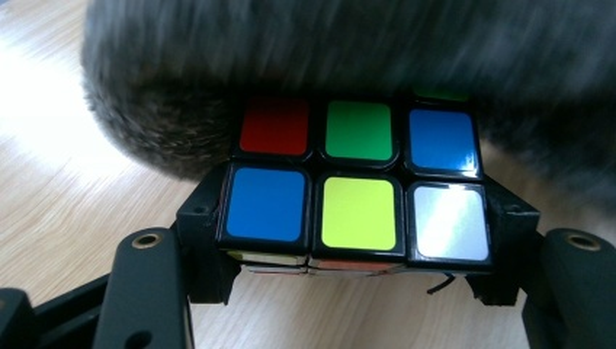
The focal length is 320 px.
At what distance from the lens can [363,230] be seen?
0.067m

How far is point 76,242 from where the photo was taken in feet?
0.560

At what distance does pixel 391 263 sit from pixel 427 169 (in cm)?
2.4

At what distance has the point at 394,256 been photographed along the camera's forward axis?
0.066 metres

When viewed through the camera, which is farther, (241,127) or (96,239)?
(96,239)

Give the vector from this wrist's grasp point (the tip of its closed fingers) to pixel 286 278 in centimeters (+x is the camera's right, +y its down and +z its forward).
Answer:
(-2.0, 4.2, 3.8)

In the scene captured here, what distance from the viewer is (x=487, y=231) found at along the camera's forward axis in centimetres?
6.9

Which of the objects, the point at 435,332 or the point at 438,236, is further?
the point at 435,332

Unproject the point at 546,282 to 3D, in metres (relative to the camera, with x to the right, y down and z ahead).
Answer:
(0.050, 0.023, 0.065)

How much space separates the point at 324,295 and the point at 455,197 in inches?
3.69

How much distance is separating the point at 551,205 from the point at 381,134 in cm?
14.0

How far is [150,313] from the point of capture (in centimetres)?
5.1

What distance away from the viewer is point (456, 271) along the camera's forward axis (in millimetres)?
67

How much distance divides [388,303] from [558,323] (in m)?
0.085

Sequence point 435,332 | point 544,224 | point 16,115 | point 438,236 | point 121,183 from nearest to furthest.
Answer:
point 438,236
point 435,332
point 544,224
point 121,183
point 16,115

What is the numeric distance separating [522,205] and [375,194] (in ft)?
0.112

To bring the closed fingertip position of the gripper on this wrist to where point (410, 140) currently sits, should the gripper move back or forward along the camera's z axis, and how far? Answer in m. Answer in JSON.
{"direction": "back", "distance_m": 0.038}

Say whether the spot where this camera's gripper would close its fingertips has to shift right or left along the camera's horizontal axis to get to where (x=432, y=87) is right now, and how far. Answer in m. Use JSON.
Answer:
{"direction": "right", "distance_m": 0.020}

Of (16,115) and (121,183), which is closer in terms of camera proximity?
(121,183)

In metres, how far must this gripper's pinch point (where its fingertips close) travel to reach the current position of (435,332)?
0.078

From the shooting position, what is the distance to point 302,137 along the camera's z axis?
0.250ft

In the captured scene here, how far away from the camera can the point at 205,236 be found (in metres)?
0.071

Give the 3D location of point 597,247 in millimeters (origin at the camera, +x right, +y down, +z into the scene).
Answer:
(60, 15, 64)

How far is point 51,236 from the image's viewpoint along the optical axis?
17.4 centimetres

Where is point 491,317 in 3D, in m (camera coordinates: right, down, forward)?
(0.080, 0.062, 0.135)

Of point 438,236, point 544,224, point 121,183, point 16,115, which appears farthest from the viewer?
point 16,115

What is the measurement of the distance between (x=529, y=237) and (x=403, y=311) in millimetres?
84
